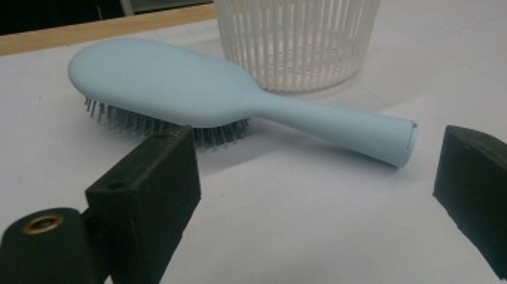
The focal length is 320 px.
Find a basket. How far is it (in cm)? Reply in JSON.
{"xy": [299, 33], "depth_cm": 22.7}
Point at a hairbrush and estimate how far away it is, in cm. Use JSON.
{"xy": [208, 92], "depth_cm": 19.9}
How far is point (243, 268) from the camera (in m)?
0.16
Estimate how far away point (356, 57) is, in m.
0.27
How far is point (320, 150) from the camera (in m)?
0.22
